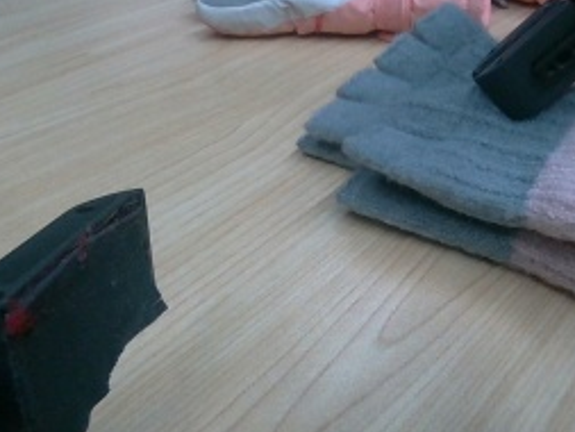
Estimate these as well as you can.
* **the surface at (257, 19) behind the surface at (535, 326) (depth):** 170 mm
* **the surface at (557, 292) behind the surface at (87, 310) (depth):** 71 mm
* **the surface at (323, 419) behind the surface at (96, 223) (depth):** 47 mm
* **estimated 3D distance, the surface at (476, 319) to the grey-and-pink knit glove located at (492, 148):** 60 mm
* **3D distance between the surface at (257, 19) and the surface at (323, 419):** 256 mm
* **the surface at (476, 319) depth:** 147 mm
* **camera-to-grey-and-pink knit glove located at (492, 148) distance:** 167 mm
